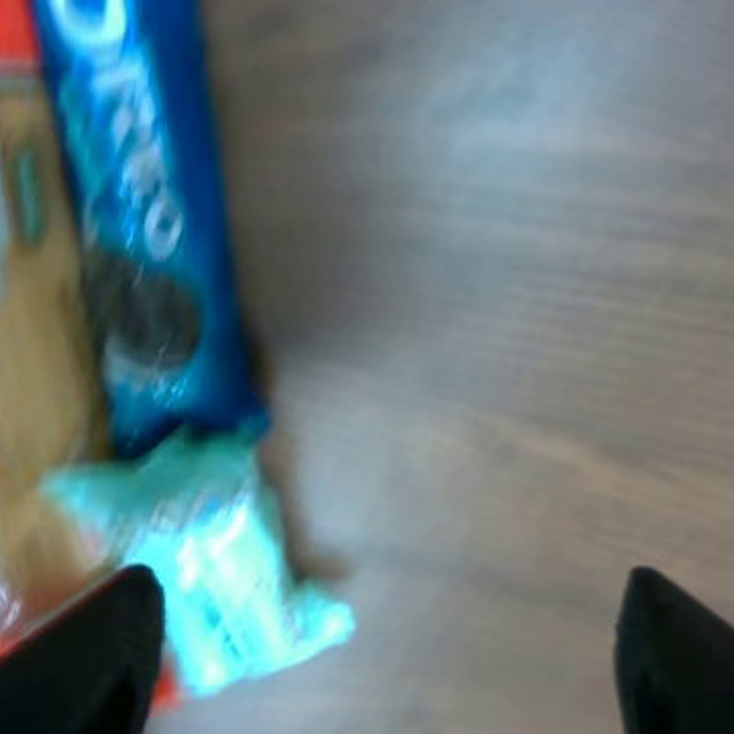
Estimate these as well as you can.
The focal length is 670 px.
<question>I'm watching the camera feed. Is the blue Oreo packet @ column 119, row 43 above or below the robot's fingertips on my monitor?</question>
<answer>above</answer>
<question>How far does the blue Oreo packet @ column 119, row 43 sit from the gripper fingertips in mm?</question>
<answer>169 mm</answer>
